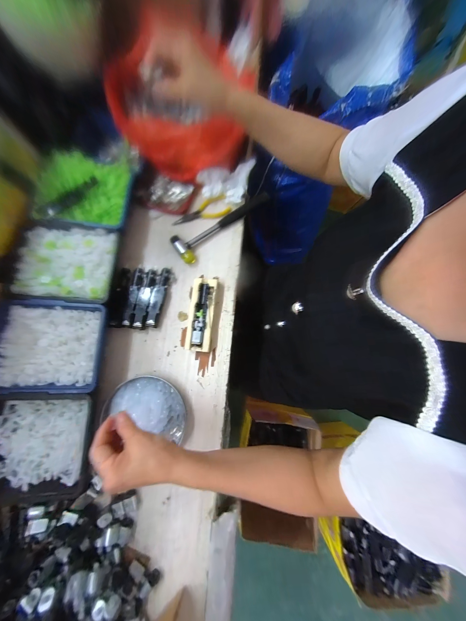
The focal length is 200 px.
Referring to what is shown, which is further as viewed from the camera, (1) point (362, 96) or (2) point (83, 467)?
(1) point (362, 96)

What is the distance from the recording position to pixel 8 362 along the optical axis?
32.3 centimetres

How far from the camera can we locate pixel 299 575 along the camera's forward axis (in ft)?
3.354

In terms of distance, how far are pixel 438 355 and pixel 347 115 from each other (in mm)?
482

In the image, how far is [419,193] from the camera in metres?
0.179

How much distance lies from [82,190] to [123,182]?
0.078m

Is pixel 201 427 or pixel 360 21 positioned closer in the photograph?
pixel 201 427

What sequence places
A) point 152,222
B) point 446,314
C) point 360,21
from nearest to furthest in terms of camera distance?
point 446,314 → point 152,222 → point 360,21

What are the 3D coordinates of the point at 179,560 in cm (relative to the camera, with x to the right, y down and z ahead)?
(-8.6, 40.2, 32.4)

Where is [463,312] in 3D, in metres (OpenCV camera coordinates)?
(0.167, 0.001, 0.146)

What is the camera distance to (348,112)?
388 millimetres

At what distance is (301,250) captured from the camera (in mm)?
884

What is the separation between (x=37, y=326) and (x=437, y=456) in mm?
509

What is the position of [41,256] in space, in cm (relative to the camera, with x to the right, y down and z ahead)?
(-34.3, -9.7, 36.1)

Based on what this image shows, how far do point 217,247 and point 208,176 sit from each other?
153 mm

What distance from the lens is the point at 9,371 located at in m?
0.320

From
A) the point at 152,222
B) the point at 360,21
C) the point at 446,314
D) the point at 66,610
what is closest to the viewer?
the point at 446,314

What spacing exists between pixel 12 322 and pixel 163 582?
0.474m

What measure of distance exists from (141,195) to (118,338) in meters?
0.319

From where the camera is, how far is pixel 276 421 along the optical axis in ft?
2.010

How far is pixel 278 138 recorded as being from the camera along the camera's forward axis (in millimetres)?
329

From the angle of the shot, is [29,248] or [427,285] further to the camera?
[29,248]

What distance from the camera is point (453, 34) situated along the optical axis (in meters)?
0.980
